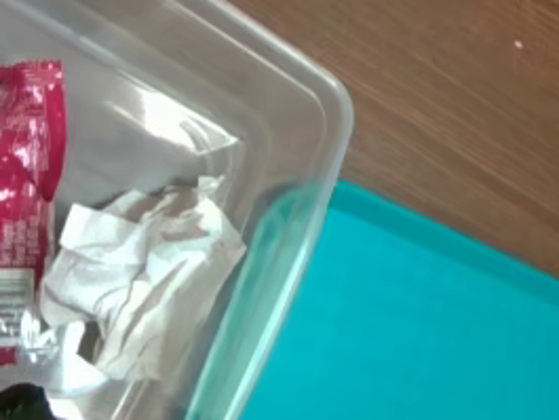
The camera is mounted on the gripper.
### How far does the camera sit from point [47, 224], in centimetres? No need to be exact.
32

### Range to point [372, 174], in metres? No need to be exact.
0.41

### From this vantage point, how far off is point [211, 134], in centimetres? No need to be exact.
38

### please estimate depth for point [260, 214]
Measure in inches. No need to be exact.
15

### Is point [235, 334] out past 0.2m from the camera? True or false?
True.

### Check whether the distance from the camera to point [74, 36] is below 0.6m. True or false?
True.

